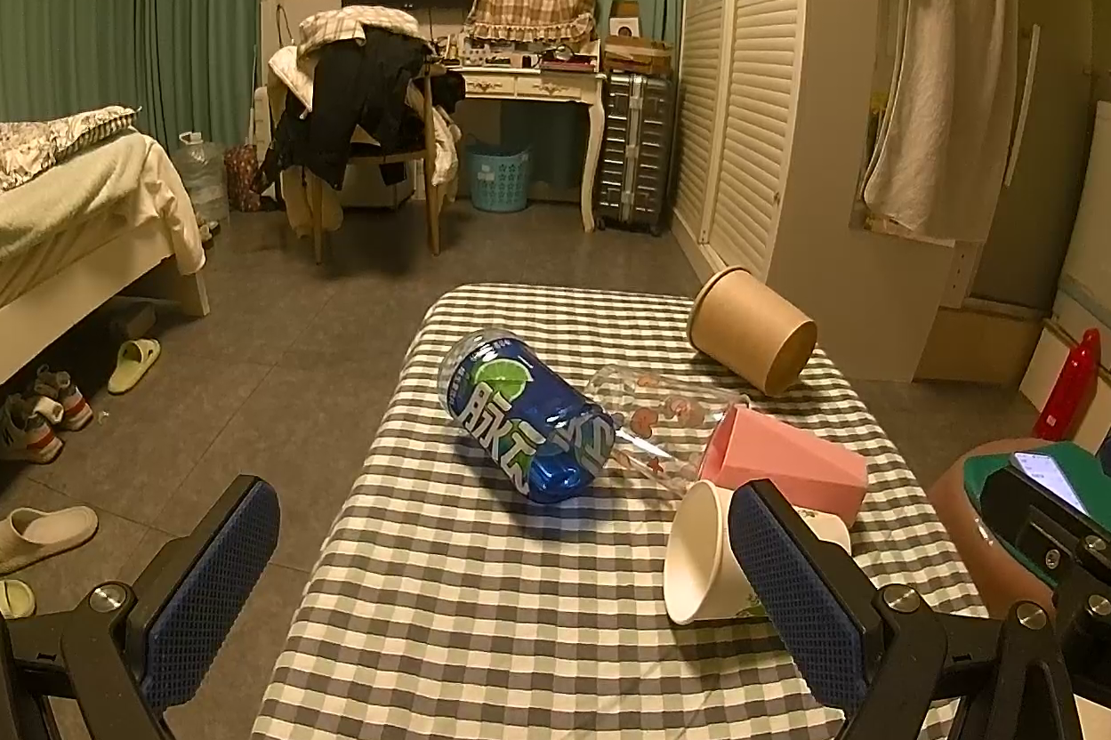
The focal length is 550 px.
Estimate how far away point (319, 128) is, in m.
1.548
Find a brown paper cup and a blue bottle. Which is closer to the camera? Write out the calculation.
Brown paper cup: pixel (743, 325), depth ≈ 41.4 cm
Blue bottle: pixel (535, 425), depth ≈ 29.2 cm
Compare the depths: 29.2 < 41.4
Closer to the camera: blue bottle
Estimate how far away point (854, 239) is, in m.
1.192
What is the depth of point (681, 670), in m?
0.214
